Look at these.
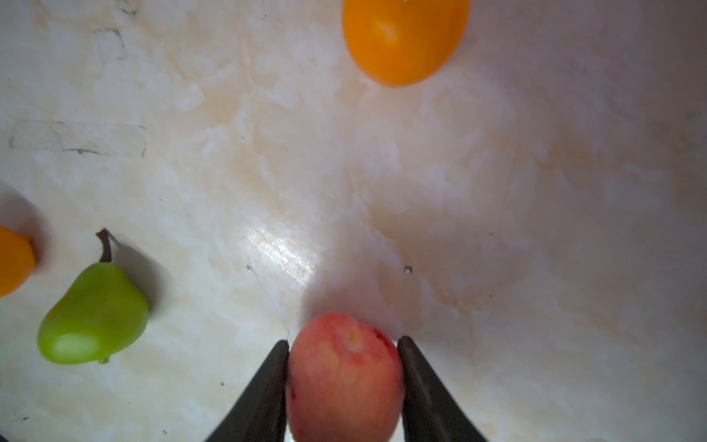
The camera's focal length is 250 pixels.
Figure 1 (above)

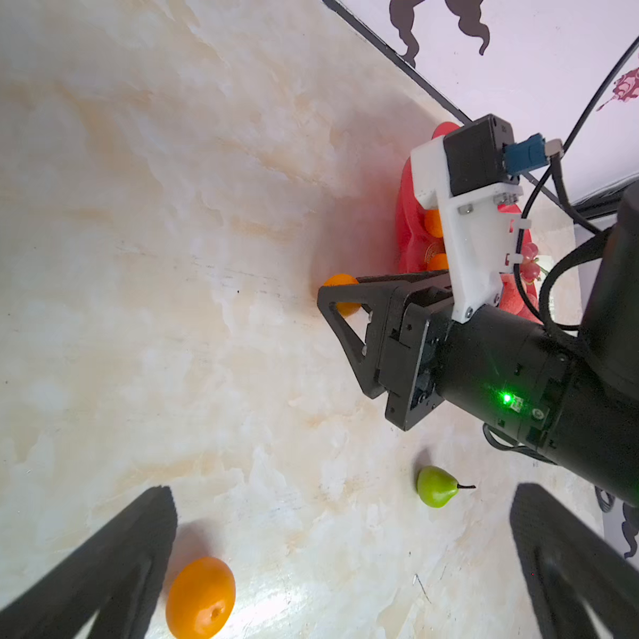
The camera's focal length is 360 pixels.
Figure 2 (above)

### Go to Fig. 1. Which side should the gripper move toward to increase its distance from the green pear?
right

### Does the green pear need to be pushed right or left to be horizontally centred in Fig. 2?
left

